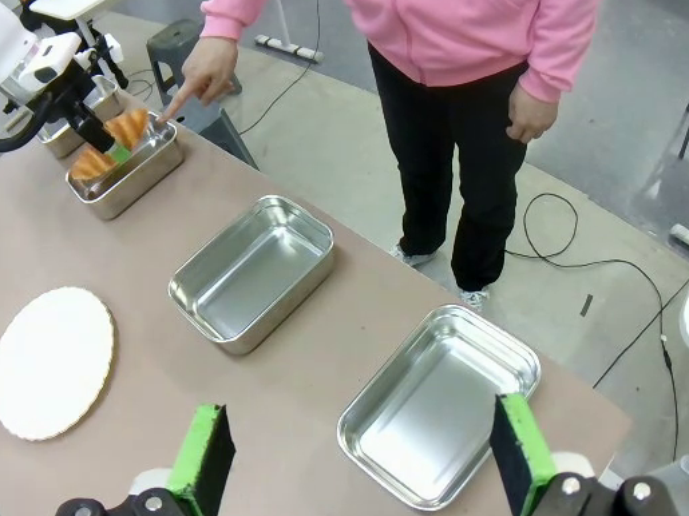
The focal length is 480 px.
Seen from the camera, point x=681, y=35 lies at a depth of 2.34 m.
Seen from the camera, point x=266, y=221 lies at a depth of 0.61 m.
Seen from the camera, point x=328, y=138 lies at a depth of 2.09 m.
Seen from the camera, point x=317, y=2 lies at a depth of 2.83 m.
